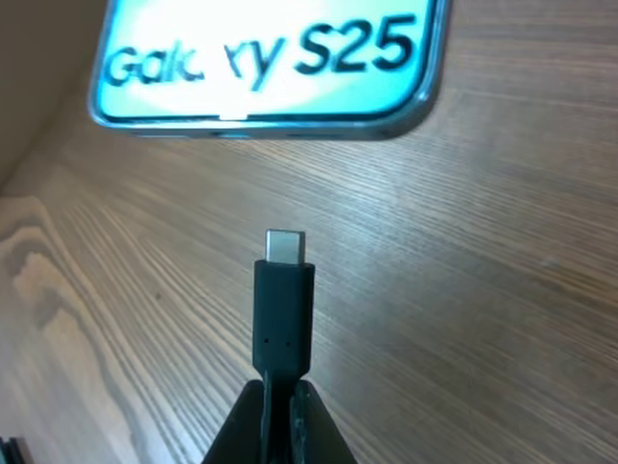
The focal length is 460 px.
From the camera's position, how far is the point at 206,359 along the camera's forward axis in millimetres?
350

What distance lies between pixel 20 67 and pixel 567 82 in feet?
2.208

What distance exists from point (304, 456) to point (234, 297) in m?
0.302

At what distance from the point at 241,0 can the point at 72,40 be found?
28.01 inches

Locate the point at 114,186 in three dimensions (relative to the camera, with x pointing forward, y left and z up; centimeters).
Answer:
(51.5, 22.2, 5.2)

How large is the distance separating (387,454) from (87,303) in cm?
33.4

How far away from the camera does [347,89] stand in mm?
71

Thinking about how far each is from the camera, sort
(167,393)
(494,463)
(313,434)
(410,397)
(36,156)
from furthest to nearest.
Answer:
(36,156), (167,393), (410,397), (494,463), (313,434)

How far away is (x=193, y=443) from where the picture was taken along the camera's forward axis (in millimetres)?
325

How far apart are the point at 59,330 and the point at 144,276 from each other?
12.5 cm

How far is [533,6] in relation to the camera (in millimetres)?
331

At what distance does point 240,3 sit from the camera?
0.084m

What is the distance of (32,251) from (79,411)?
248 millimetres

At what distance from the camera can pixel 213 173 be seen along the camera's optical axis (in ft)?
1.422

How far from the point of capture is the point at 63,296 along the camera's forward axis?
0.480 meters

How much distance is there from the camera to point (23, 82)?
63.7cm

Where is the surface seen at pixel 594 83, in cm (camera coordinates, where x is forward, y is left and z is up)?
(28.7, -17.1, 8.9)

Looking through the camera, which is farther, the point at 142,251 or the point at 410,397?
the point at 142,251

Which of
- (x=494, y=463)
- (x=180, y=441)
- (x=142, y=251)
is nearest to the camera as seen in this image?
(x=494, y=463)

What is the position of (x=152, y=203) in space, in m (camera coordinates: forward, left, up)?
(0.464, 0.161, 0.029)

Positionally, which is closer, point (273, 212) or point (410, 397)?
point (410, 397)

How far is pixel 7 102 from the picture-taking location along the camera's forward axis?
632 mm

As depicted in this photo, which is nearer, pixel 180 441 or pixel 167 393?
pixel 180 441
